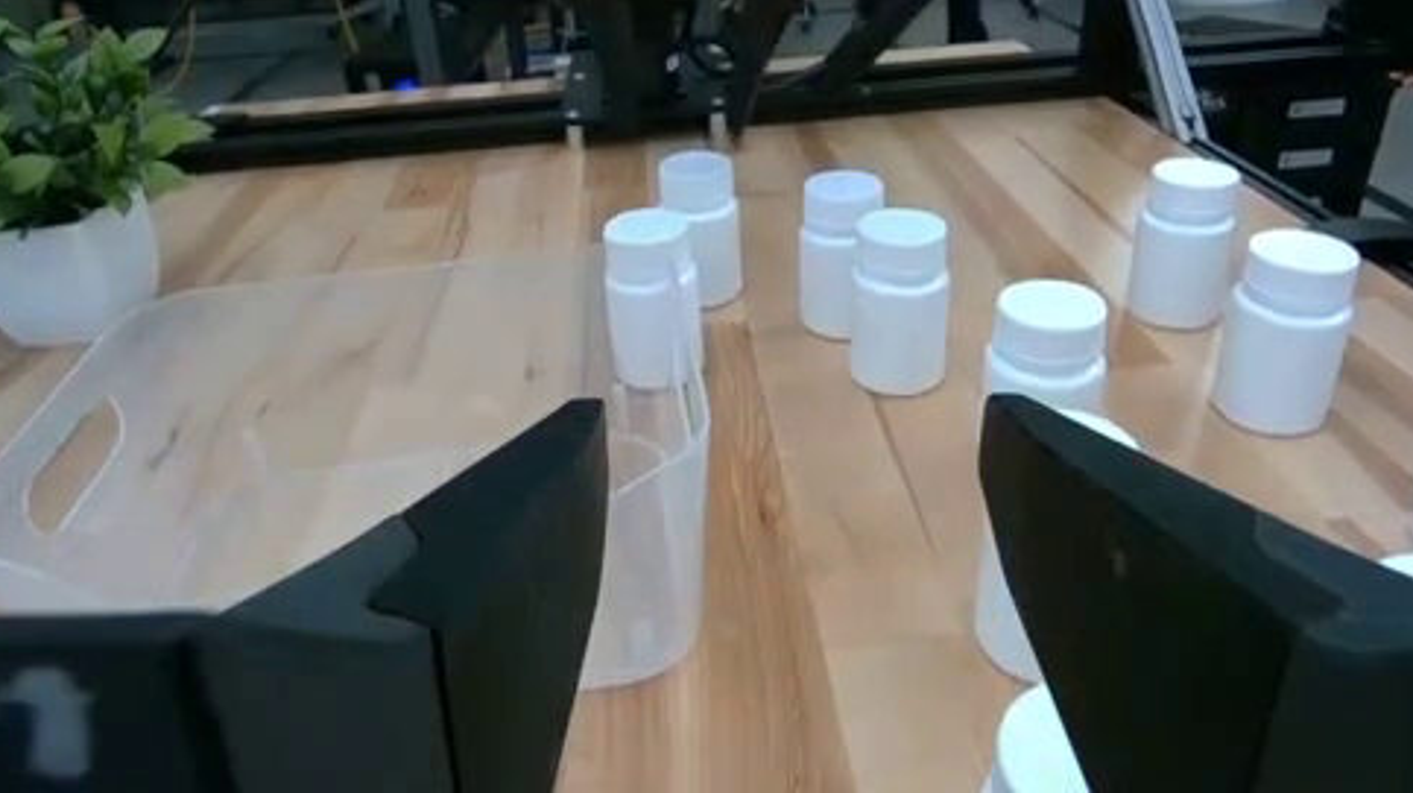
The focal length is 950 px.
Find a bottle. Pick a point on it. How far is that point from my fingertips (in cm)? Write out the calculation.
Where the fingertips would meet: at (805, 440), depth: about 11.0 cm
Bottle: at (1291, 297), depth: about 33.5 cm
Ahead = object depth - fingertip depth = 33.5 - 11.0 = 22.5 cm
Right of the fingertips: about 19.4 cm
Down from the fingertips: about -1.1 cm
Distance = sqrt(ahead^2 + right^2 + down^2) = sqrt(22.5^2 + 19.4^2 + (-1.1)^2) = 29.7 cm
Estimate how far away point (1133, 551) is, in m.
0.073
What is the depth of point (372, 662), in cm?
5.3
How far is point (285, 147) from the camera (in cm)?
72.0
